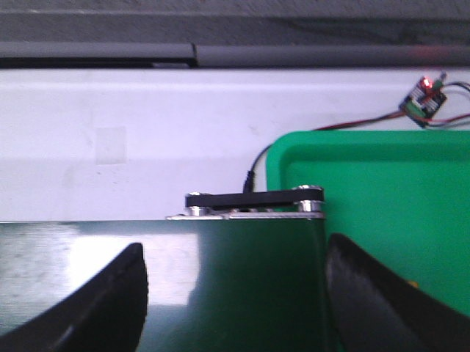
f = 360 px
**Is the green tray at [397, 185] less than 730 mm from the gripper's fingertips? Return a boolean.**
True

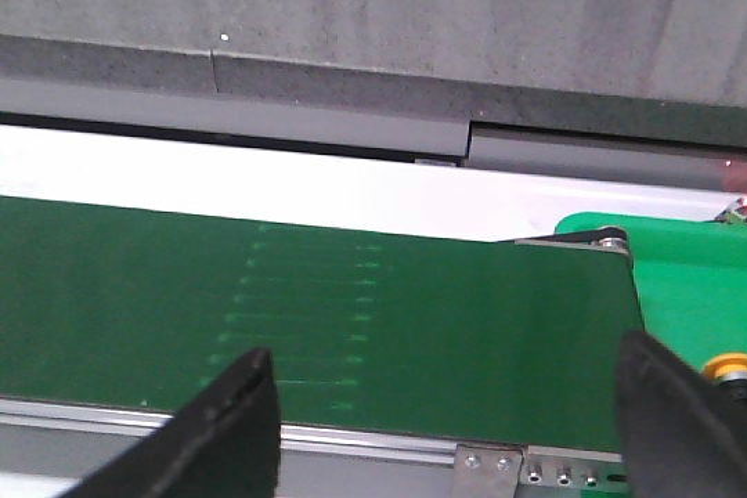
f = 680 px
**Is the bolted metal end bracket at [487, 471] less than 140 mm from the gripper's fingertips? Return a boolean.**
False

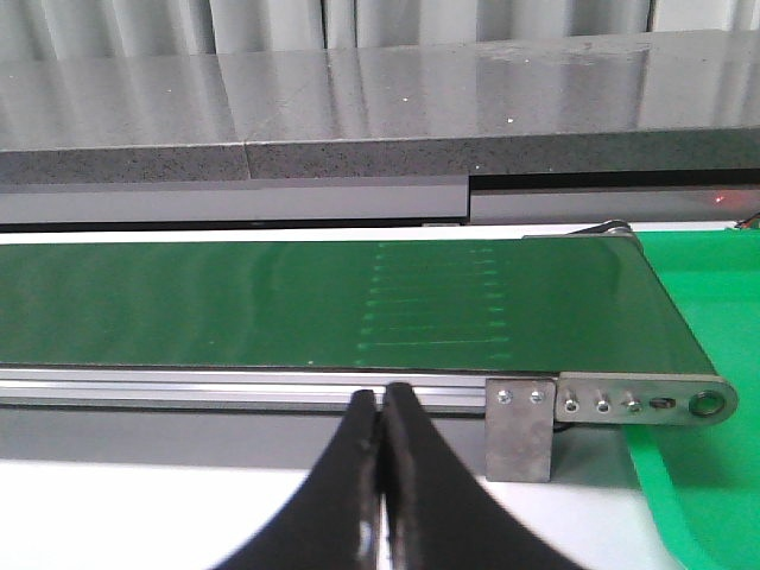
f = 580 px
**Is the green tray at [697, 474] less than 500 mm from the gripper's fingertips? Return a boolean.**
True

